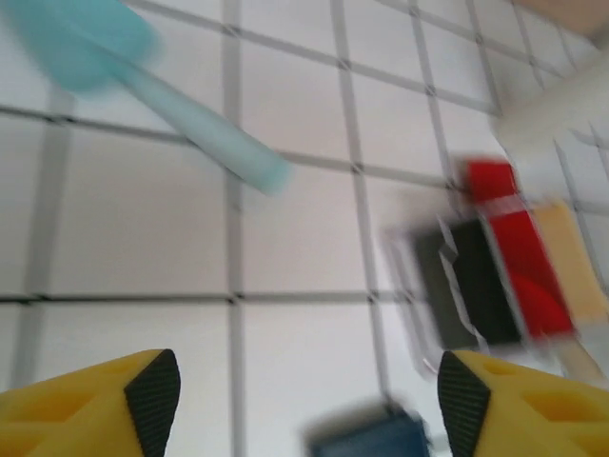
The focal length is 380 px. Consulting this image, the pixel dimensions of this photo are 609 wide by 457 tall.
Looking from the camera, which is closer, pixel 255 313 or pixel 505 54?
pixel 255 313

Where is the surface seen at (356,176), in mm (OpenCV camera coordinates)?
(42, -42, 292)

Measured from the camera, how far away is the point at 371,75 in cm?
33.6

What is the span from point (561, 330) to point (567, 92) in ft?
0.71

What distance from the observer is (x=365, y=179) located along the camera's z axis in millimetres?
296

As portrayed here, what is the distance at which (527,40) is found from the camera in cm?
49.9

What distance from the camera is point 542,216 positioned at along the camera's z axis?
0.904 ft

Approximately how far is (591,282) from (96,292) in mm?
315

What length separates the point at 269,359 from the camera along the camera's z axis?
0.22 meters

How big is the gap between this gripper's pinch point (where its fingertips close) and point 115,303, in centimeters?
14.1

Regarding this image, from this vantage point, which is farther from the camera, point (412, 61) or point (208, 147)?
point (412, 61)

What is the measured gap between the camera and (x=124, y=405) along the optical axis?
0.07 metres

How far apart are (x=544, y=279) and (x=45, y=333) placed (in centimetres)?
29.8

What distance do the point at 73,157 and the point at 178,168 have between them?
0.06 m

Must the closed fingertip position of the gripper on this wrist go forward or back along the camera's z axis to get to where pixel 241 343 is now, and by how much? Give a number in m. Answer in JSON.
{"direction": "forward", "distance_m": 0.122}

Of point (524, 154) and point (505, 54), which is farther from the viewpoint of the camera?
point (505, 54)

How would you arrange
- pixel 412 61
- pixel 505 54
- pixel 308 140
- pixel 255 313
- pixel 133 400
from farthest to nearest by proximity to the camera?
pixel 505 54, pixel 412 61, pixel 308 140, pixel 255 313, pixel 133 400

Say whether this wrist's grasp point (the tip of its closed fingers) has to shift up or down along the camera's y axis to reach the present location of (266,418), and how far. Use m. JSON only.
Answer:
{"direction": "down", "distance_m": 0.071}

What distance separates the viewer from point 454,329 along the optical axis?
0.26 meters

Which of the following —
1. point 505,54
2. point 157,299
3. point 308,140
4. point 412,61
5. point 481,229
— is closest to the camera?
point 157,299

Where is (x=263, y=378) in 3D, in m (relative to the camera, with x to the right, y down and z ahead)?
(-0.023, 0.085, 0.215)

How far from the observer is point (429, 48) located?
390mm

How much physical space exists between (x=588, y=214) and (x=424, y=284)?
287 millimetres

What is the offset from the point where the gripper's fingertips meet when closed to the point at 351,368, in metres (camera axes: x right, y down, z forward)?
(0.030, 0.055, 0.148)

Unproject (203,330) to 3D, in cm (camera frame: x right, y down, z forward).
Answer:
(-5.5, 5.6, 20.9)

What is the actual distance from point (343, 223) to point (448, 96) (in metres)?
0.20

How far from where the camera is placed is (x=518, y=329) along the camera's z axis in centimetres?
24.1
